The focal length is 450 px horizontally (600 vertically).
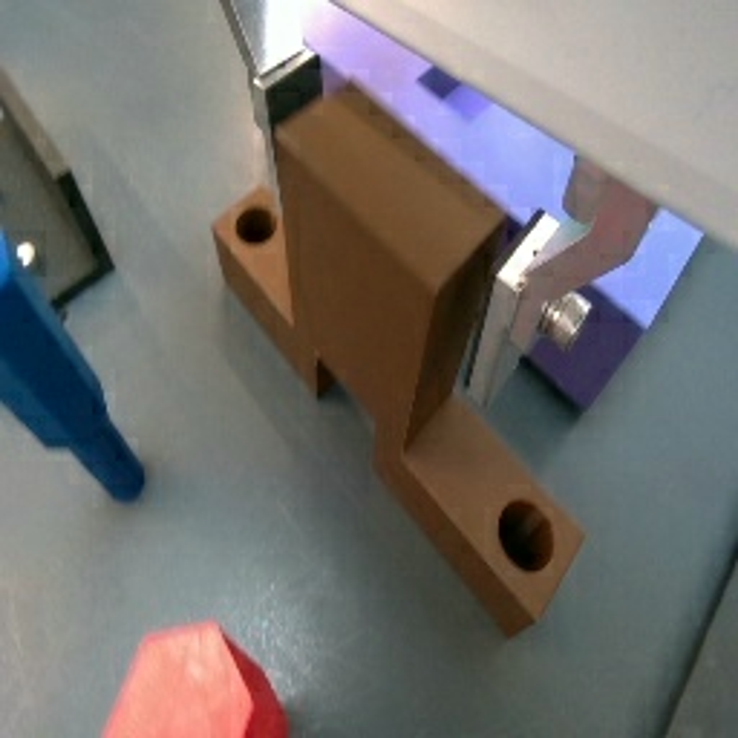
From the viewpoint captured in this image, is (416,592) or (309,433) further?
(309,433)

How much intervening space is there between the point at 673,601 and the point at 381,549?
0.379ft

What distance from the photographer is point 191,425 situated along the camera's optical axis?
0.649 ft

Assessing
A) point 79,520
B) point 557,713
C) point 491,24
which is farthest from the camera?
point 79,520

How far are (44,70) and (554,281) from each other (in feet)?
1.141

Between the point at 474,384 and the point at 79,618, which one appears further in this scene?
the point at 79,618

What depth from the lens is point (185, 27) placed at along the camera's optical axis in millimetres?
322

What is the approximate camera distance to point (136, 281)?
228 millimetres

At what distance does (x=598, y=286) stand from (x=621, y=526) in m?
0.078

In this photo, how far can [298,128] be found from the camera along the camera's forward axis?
0.124m

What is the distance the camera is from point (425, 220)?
113mm

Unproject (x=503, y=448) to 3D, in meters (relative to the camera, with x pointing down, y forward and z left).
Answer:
(0.022, 0.166, -0.053)

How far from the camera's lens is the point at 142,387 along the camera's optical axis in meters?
0.204

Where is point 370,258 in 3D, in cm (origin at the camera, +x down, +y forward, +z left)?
(-2.2, 11.7, -0.3)

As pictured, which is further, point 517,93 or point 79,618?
point 79,618

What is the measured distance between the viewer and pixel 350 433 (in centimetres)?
19.9

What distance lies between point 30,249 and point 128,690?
0.685ft

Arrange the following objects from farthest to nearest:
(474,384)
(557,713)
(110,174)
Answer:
1. (110,174)
2. (557,713)
3. (474,384)

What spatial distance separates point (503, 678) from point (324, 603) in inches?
2.70

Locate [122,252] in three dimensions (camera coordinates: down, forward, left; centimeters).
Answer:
(-4.6, 23.6, 12.6)

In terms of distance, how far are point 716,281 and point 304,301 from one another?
0.758 ft

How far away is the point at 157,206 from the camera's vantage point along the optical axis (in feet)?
0.821

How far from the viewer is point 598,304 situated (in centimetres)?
17.0
